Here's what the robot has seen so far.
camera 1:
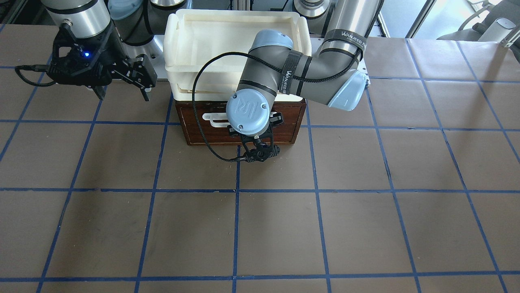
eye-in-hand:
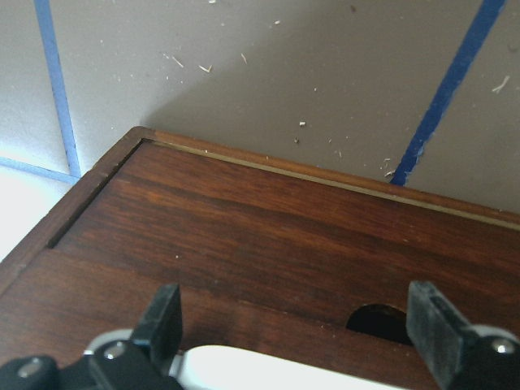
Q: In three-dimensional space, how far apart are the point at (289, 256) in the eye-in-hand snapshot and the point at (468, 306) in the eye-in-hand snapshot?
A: Measured in 3D, the distance from the point at (289, 256) in the eye-in-hand snapshot to the point at (468, 306) in the eye-in-hand snapshot is 9.3 cm.
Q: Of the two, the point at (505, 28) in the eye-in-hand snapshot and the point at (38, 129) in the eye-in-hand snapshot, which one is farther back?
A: Of the point at (505, 28) in the eye-in-hand snapshot and the point at (38, 129) in the eye-in-hand snapshot, the one farther from the camera is the point at (38, 129) in the eye-in-hand snapshot.
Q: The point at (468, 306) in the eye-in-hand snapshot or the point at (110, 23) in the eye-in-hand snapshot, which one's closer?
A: Of the point at (110, 23) in the eye-in-hand snapshot and the point at (468, 306) in the eye-in-hand snapshot, nearest the camera position is the point at (468, 306) in the eye-in-hand snapshot.
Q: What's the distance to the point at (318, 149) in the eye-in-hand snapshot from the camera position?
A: Seen from the camera, the point at (318, 149) in the eye-in-hand snapshot lies at a depth of 24.6 cm.
